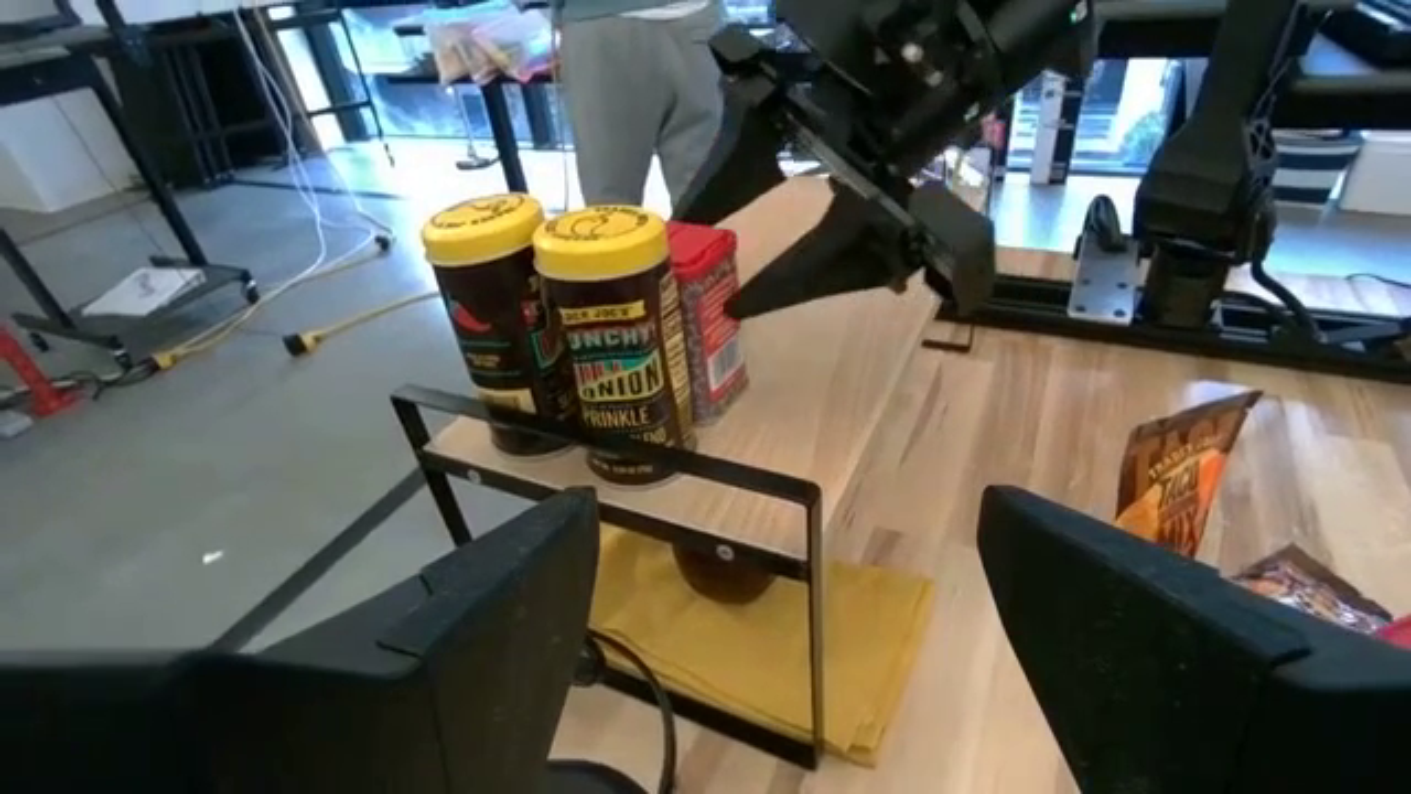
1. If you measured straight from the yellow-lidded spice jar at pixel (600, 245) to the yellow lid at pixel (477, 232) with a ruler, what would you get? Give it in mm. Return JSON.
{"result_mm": 54}
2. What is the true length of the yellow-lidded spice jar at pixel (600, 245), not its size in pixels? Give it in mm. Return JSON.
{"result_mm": 92}
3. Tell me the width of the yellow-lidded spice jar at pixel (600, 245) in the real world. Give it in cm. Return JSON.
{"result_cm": 4.5}
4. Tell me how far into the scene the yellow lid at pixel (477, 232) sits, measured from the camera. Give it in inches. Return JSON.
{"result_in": 10.5}
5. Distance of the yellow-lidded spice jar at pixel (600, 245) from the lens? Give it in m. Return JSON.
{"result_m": 0.247}
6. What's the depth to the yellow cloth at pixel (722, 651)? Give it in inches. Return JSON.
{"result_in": 15.7}
